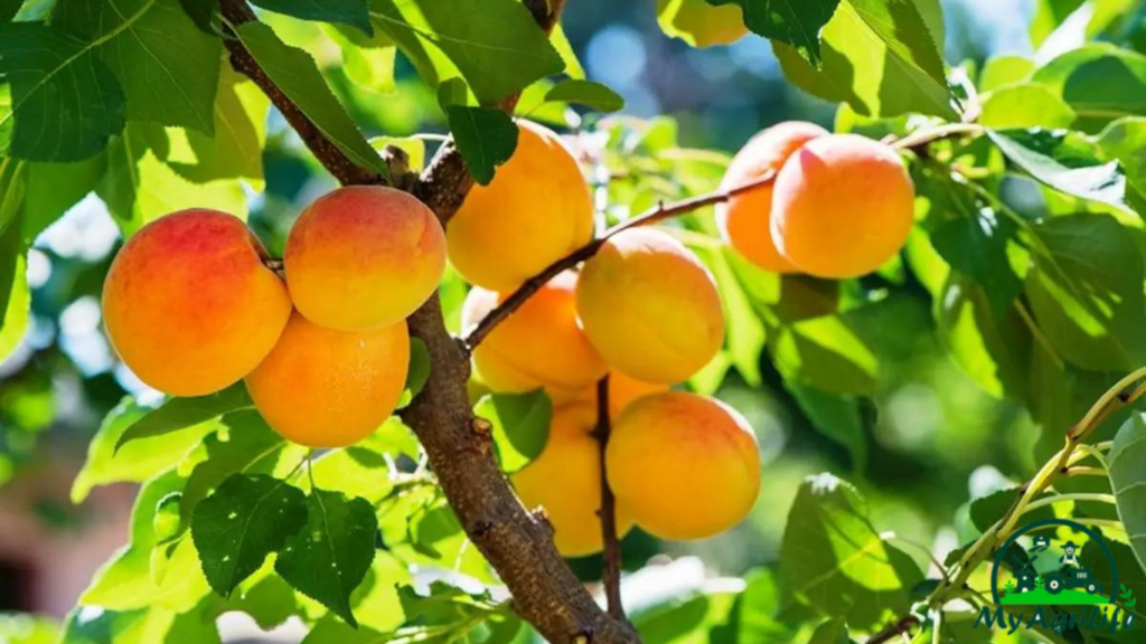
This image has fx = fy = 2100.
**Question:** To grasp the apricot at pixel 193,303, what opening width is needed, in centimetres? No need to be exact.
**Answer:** about 5 cm

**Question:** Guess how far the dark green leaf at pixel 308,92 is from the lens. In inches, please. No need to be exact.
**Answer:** about 22 in

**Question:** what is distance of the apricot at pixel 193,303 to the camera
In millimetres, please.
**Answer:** about 562 mm

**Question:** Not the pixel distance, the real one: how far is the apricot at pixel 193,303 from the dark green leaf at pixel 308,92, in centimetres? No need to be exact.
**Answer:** about 6 cm

